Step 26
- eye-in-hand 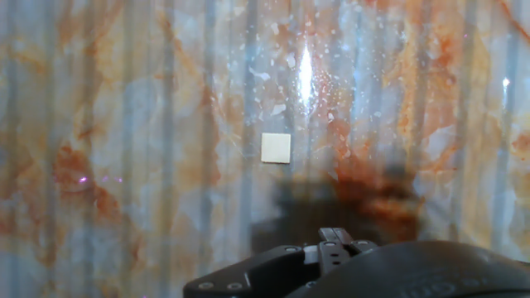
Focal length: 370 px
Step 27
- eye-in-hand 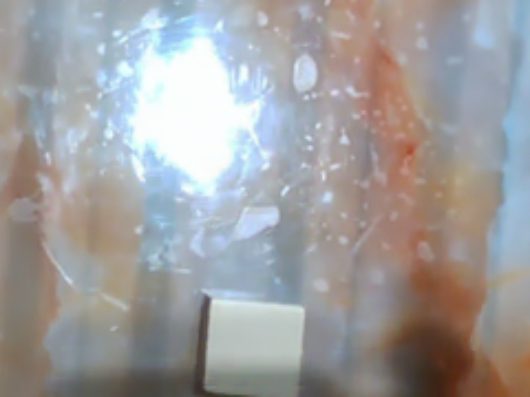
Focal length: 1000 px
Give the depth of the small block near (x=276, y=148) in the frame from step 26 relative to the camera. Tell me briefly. Approximately 38.4 centimetres.
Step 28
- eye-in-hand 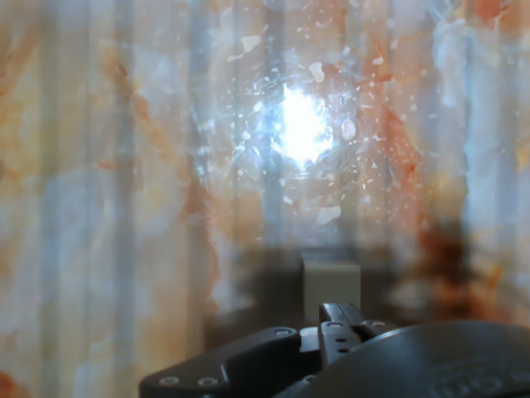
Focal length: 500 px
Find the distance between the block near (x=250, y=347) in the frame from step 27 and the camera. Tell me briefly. Close to 31.3 centimetres.
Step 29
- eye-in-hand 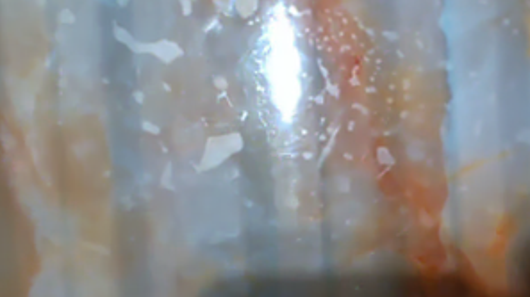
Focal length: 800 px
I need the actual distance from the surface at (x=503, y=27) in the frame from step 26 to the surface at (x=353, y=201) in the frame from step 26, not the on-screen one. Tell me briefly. About 23.8 centimetres, straight-line.
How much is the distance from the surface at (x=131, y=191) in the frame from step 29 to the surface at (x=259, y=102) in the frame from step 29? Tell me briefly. Best guess: 5.4 centimetres.
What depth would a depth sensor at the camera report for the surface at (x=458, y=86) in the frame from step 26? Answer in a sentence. It's 39.5 centimetres away.
